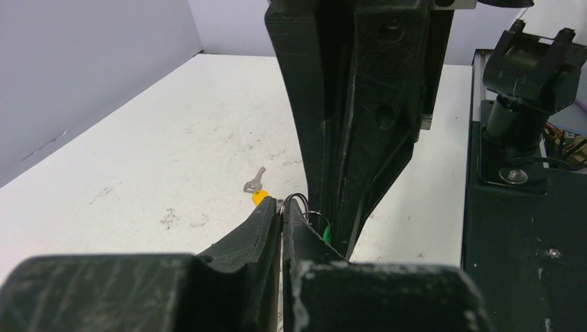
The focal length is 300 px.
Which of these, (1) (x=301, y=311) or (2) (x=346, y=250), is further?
(2) (x=346, y=250)

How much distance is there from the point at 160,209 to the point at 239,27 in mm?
615

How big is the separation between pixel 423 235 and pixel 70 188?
530 mm

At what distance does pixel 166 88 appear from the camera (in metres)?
0.717

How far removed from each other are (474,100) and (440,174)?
0.669 ft

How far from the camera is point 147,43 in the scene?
75.2cm

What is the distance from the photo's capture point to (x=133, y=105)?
672 millimetres

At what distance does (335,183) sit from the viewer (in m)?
0.139

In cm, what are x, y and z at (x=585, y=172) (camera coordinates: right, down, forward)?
(36.3, 0.4, 36.6)

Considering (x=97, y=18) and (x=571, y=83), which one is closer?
(x=571, y=83)

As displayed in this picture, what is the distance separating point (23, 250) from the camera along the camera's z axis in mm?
396

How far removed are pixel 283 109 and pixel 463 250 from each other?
38.0cm

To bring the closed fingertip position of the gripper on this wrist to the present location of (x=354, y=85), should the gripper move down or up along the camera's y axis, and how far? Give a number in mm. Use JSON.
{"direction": "up", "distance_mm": 50}

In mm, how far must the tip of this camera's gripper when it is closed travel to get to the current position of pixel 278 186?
270

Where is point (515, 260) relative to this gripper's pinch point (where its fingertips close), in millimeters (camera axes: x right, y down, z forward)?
(229, 74, 147)

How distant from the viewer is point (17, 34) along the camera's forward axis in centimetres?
51.8

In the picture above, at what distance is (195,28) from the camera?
0.888 meters

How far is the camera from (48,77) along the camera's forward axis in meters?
0.574

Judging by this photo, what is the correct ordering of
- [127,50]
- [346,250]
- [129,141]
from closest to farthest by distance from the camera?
[346,250] < [129,141] < [127,50]

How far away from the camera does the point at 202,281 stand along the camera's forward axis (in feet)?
0.136

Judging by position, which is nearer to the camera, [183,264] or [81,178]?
[183,264]

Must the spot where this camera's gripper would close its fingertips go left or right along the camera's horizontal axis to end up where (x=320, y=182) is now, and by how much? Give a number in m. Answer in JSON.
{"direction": "right", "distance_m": 0.019}

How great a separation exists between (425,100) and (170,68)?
32.83 inches

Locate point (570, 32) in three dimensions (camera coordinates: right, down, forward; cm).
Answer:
(27.3, -13.4, 29.1)

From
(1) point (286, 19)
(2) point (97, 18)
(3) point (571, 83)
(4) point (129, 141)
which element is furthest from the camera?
(2) point (97, 18)

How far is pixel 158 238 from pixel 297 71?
0.335m

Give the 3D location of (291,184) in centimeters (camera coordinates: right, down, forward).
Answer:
(0.0, 2.0, 41.9)
